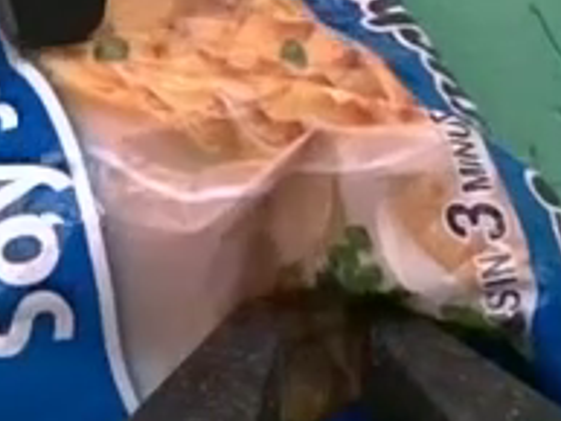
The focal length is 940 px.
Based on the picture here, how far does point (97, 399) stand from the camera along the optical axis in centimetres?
9.7

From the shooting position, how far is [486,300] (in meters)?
0.10

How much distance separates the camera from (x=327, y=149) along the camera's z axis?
0.332 ft

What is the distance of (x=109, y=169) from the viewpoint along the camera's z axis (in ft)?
0.32

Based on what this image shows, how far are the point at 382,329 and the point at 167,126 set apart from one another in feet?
0.10

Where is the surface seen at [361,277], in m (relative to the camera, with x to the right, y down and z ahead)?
(0.008, 0.007, 0.100)

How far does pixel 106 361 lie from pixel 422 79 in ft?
0.16

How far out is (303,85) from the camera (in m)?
0.11

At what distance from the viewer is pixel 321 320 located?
103mm

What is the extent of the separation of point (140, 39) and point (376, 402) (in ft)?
0.16

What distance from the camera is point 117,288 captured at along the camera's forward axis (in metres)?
0.10

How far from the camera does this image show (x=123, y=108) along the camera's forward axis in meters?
0.10

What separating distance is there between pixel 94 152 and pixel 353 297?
0.03 meters

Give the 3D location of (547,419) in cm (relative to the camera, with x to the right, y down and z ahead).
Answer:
(2.1, 1.7, 7.7)

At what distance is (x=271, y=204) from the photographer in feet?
0.33

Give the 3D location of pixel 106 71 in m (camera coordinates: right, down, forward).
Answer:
(-0.020, -0.016, 0.104)

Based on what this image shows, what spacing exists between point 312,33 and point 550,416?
5.3cm
